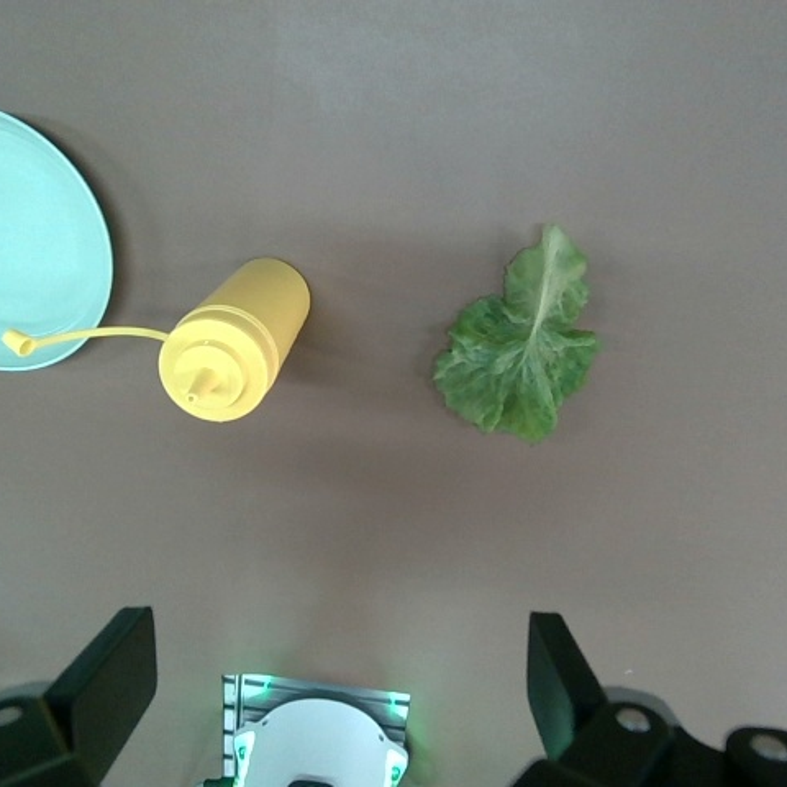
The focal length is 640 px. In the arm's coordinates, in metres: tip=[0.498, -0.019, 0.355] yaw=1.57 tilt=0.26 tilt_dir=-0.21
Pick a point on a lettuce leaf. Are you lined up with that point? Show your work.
Lettuce leaf: at (514, 359)
Going straight down, the gripper lands at: (395, 306)
Gap right in the image ≈ 0.092 m
Gap up in the image ≈ -0.038 m
Image right, in the arm's axes = (cos(yaw), sin(yaw)) = (cos(1.57), sin(1.57)) = (0.001, 1.000)
Image up, in the arm's axes = (-sin(yaw), cos(yaw)) = (-1.000, 0.001)
Move = gap right · image right + gap up · image up = 0.092 · (0.001, 1.000) + (-0.038) · (-1.000, 0.001) = (0.038, 0.092) m
New position = tip + move = (0.498, -0.019) + (0.038, 0.092) = (0.536, 0.073) m
Distance to move = √(0.038² + 0.092²) = 0.100 m
Lined up (within 0.02 m)? 0.100 ≥ 0.02, so no
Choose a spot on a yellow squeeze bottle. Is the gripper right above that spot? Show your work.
Yellow squeeze bottle: at (223, 356)
Going straight down, the gripper lands at: (395, 306)
Gap right in the image ≈ -0.085 m
Gap up in the image ≈ 0.014 m, after correcting for the viewing angle (in raw pixels, the point is below the landing spot)
Image right, in the arm's axes = (cos(yaw), sin(yaw)) = (cos(1.57), sin(1.57)) = (0.001, 1.000)
Image up, in the arm's axes = (-sin(yaw), cos(yaw)) = (-1.000, 0.001)
Move = gap right · image right + gap up · image up = -0.085 · (0.001, 1.000) + 0.014 · (-1.000, 0.001) = (-0.014, -0.085) m
New position = tip + move = (0.498, -0.019) + (-0.014, -0.085) = (0.484, -0.104) m
Distance to move = √((-0.014)² + (-0.085)²) = 0.086 m
Lined up (within 0.02 m)? 0.086 ≥ 0.02, so no
